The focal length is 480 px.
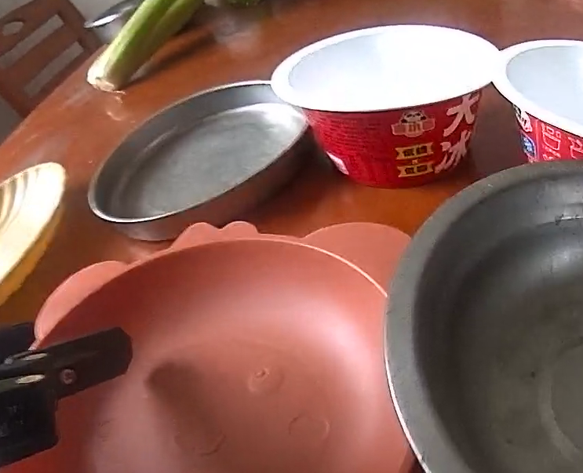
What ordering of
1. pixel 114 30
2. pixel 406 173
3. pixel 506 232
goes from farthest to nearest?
pixel 114 30 > pixel 406 173 > pixel 506 232

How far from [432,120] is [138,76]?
406 mm

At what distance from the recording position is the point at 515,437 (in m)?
0.12

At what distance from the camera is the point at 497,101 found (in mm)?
277

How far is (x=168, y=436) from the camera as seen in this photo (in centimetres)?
15.2

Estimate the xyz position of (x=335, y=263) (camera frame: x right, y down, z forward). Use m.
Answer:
(0.015, 0.009, 0.162)

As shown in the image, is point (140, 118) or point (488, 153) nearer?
point (488, 153)

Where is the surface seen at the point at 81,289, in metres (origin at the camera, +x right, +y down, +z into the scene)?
(-0.087, 0.018, 0.188)

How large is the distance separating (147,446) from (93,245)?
0.16 meters

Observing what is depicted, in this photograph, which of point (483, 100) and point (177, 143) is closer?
point (483, 100)

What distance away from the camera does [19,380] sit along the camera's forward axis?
0.382 feet

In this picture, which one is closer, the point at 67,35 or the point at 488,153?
the point at 488,153

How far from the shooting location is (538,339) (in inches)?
5.78

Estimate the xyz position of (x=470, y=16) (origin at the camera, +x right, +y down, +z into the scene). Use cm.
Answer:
(16.0, -22.1, 41.0)

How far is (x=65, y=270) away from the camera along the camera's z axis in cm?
26.5

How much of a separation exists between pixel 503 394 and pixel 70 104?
0.56m

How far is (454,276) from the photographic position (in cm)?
13.9

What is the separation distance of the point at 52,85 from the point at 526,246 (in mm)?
1316

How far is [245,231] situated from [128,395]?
7.6 cm

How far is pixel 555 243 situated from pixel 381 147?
0.09 metres

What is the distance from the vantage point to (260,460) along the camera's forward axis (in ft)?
0.46

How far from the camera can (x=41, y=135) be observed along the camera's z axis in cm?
48.3

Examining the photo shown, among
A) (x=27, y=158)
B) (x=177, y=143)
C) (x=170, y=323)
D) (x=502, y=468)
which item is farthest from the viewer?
(x=27, y=158)
